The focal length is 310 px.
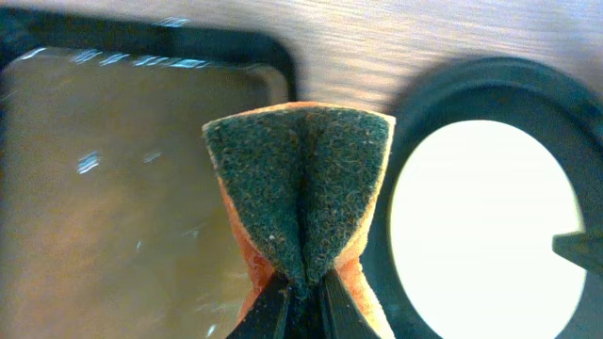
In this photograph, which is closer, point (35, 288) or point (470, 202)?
point (35, 288)

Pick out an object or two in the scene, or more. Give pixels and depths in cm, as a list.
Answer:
- small tray [227,47]: 20.8 cm
- sponge [300,184]: 9.0 cm

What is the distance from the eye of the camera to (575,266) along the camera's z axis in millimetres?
288

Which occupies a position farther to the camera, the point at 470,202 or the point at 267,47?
the point at 470,202

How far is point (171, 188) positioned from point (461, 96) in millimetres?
259

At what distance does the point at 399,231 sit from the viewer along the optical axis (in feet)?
0.793

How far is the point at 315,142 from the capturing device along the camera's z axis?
90mm

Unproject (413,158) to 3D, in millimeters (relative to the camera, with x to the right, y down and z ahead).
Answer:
(91, -10, 256)

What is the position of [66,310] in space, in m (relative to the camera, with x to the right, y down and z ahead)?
(-0.138, 0.081, 0.176)

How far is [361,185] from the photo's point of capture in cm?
8.5

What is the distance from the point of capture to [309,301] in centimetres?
7.8

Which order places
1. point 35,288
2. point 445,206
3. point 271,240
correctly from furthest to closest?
point 445,206 > point 35,288 > point 271,240

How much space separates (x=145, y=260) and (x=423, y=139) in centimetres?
23.0

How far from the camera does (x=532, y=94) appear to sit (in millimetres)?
307

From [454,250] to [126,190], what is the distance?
0.252 meters

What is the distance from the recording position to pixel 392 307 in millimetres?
230

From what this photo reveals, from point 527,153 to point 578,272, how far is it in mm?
123

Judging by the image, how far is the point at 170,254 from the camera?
196 mm
